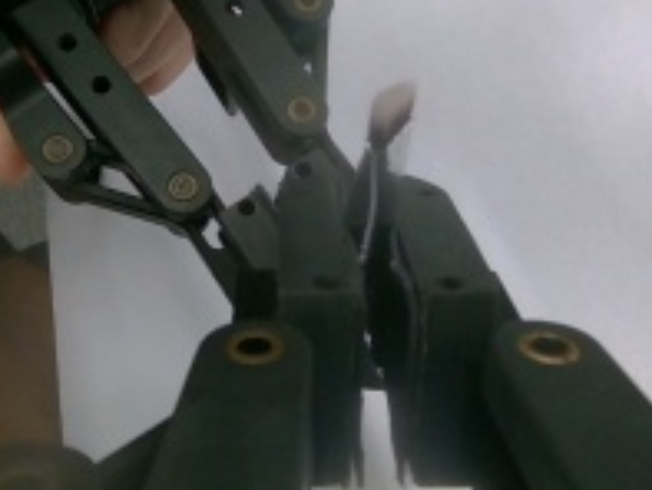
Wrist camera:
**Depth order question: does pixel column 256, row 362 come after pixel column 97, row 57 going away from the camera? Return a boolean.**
false

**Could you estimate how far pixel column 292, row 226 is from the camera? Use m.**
It's 0.091 m away.

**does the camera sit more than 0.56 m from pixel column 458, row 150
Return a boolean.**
false

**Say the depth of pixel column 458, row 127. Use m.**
Roughly 0.253 m from the viewpoint.

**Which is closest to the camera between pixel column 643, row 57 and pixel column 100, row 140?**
That's pixel column 100, row 140.

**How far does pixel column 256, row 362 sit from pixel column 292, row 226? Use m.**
I get 0.027 m.

